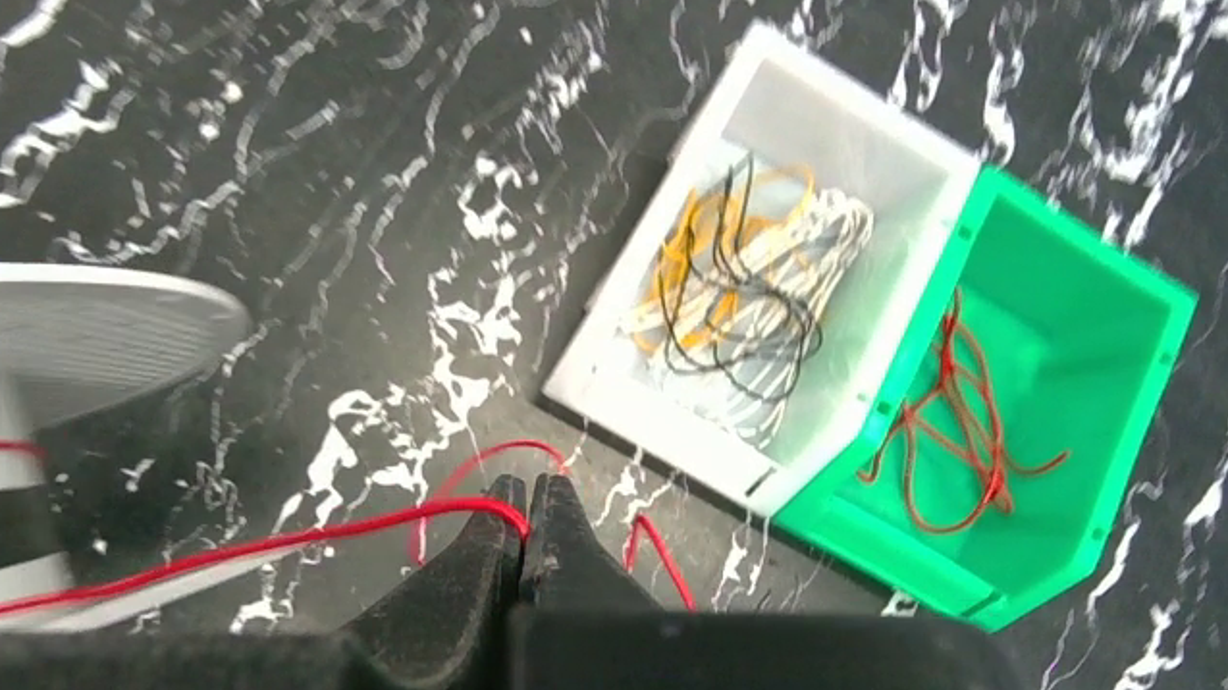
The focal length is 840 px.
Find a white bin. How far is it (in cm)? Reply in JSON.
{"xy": [791, 110], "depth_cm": 38.2}
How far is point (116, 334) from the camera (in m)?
0.20
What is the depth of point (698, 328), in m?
0.40
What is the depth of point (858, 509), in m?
0.38
